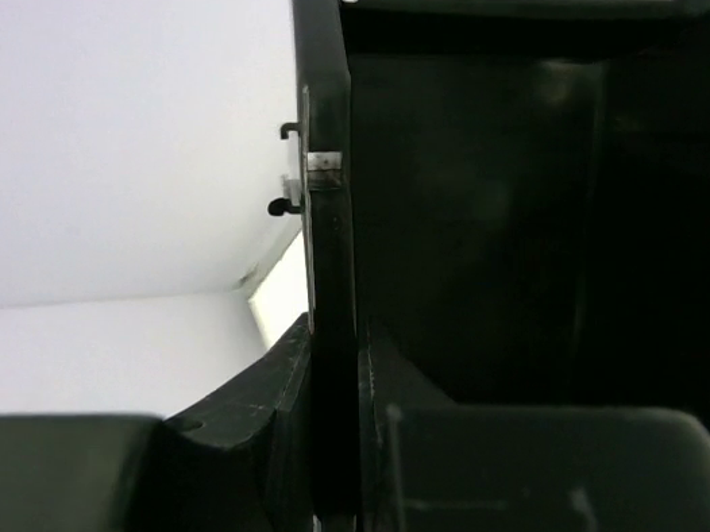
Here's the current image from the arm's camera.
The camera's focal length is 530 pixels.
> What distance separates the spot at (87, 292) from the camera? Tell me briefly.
Estimated at 22.5 inches.
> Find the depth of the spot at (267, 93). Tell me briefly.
It's 17.4 inches away.
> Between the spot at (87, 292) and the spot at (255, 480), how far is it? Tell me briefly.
22.8 inches
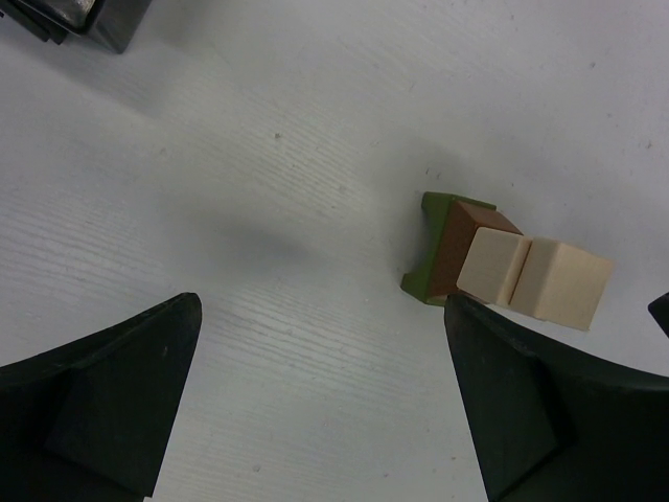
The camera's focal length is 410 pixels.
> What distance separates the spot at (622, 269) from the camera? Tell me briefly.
Estimated at 11.6 inches.
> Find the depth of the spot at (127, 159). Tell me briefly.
It's 7.4 inches away.
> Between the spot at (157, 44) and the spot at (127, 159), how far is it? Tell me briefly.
2.1 inches
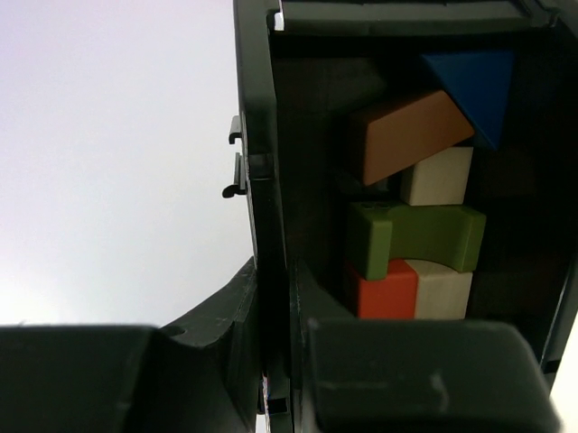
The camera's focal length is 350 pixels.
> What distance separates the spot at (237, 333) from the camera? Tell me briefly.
Estimated at 3.1 inches.
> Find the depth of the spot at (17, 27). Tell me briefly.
It's 14.3 inches away.
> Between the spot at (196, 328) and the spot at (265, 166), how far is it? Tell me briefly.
2.2 inches
